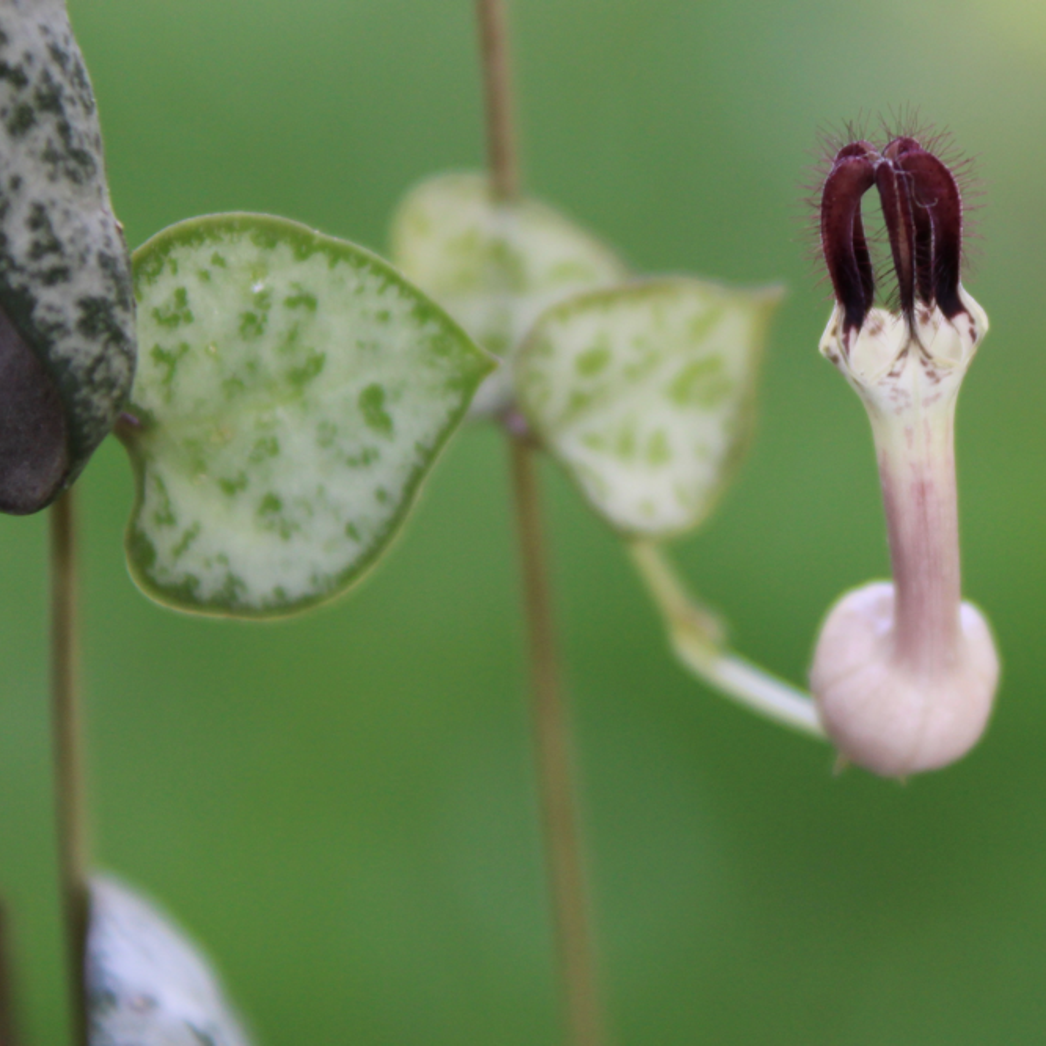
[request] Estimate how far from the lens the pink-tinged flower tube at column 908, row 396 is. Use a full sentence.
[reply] Looking through the camera, the pink-tinged flower tube at column 908, row 396 is about 7.5 cm away.
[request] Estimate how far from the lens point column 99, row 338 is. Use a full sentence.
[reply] Looking through the camera, point column 99, row 338 is about 6.5 cm away.
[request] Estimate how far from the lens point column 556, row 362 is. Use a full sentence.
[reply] Looking through the camera, point column 556, row 362 is about 9.7 cm away.
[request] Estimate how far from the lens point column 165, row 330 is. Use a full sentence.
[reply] Looking through the camera, point column 165, row 330 is about 7.4 cm away.
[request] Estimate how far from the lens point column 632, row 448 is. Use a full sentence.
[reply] Looking through the camera, point column 632, row 448 is about 9.7 cm away.
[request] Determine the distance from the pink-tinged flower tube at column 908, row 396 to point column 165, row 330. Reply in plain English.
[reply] Straight-line distance, the pink-tinged flower tube at column 908, row 396 to point column 165, row 330: 2.6 cm.
